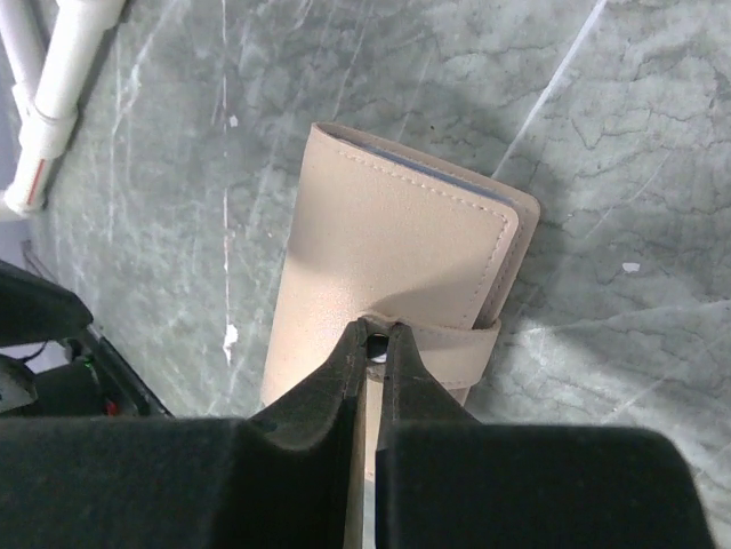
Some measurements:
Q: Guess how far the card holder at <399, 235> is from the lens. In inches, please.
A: 5.8 in
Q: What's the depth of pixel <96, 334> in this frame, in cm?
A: 54.1 cm
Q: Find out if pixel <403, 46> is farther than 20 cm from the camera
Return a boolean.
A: false
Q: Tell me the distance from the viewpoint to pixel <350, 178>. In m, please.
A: 0.151 m
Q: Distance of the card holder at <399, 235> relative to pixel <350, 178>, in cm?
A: 2.3 cm
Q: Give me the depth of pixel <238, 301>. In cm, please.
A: 29.5 cm
